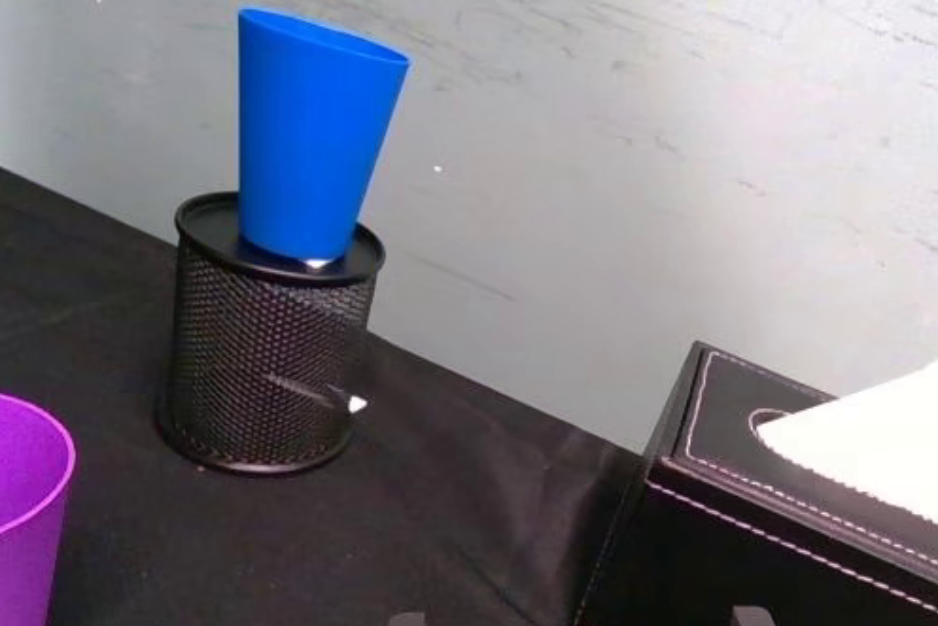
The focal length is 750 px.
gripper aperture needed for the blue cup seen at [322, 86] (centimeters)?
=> Just about 5 cm.
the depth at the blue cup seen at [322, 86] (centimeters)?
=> I'd estimate 26 cm.
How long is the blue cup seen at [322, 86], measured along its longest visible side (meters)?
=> Approximately 0.10 m.
